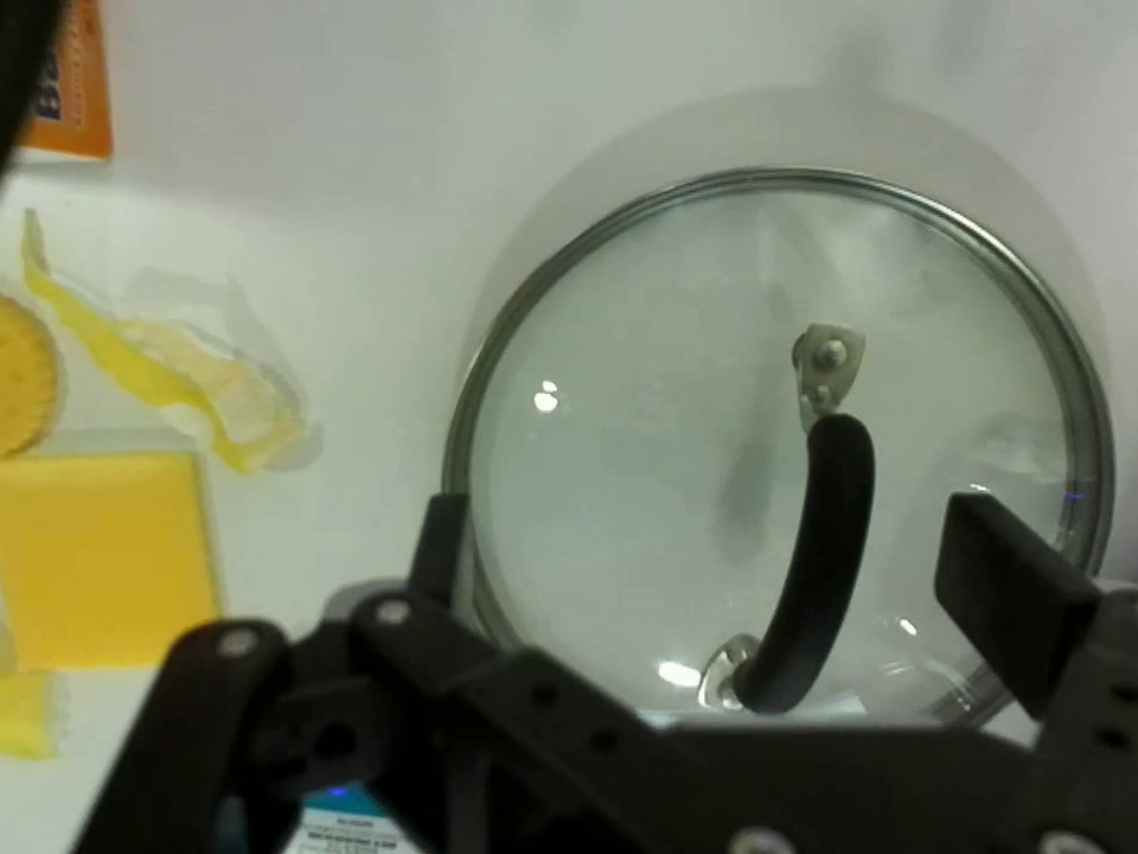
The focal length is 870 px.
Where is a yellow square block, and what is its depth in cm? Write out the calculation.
Position in the image: (91, 517)
Edge pixels: (82, 455), (112, 665)
Apparent span = √((112 - 82)² + (665 - 455)²) = 212 px
Actual span ≈ 6.6 cm
Distance from the camera = focal length × actual span / apparent span = 870 × 6.6 / 212 = 27.1 cm
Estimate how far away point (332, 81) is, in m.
0.222
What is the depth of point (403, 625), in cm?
11.2
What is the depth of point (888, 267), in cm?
22.1
